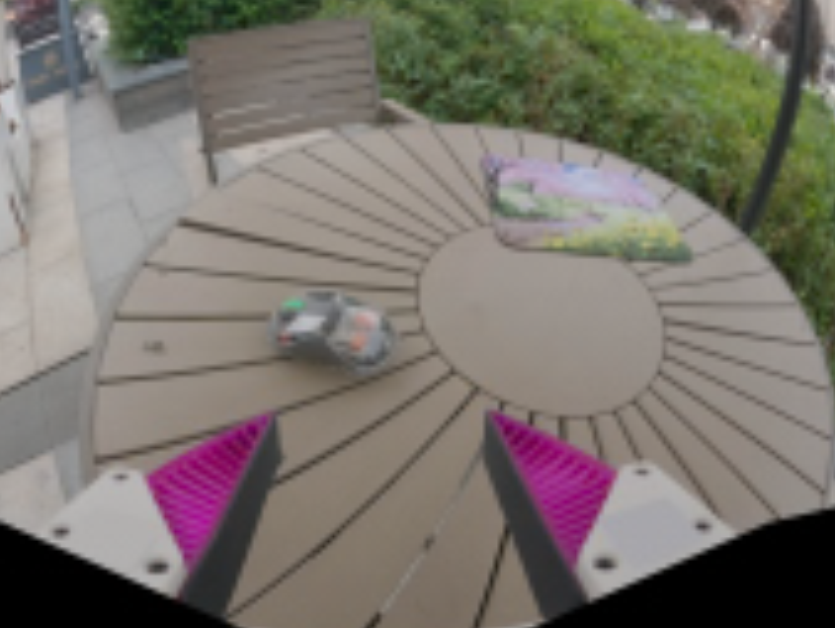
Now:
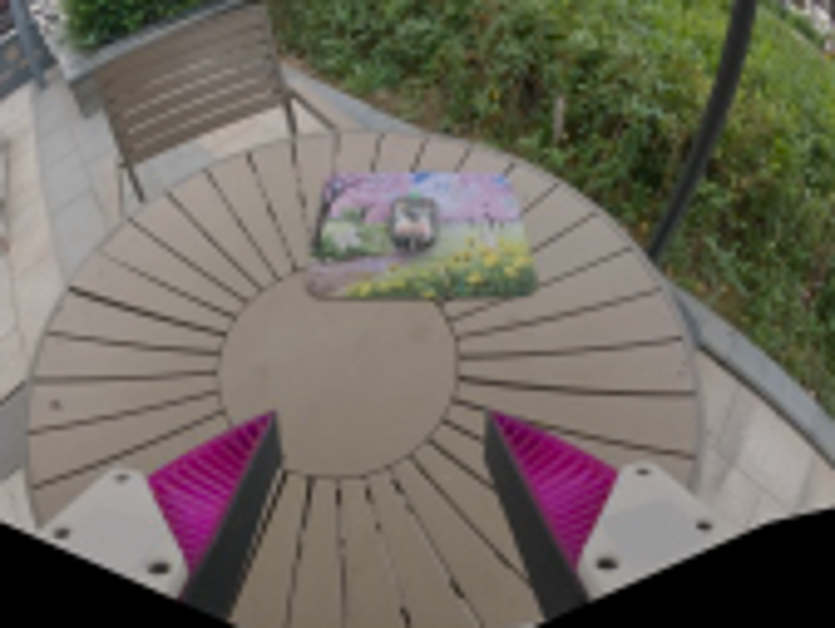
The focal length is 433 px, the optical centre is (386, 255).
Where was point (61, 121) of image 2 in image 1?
[97, 131]
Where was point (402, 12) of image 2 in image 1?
[457, 67]
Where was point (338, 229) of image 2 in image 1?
[512, 195]
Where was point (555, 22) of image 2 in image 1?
[608, 85]
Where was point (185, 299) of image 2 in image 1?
[355, 239]
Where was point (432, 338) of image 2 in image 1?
[629, 290]
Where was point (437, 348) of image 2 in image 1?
[637, 299]
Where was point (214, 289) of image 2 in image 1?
[392, 233]
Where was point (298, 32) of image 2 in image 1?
hidden
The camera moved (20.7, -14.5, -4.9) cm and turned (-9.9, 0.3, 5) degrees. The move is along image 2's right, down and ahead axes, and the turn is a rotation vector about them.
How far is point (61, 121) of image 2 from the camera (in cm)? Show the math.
In image 1: (97, 131)
Lens distortion: too large to triangulate
Depth ≈ 251.5 cm
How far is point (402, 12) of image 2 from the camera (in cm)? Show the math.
In image 1: (457, 67)
Lens distortion: too large to triangulate
Depth ≈ 216.4 cm
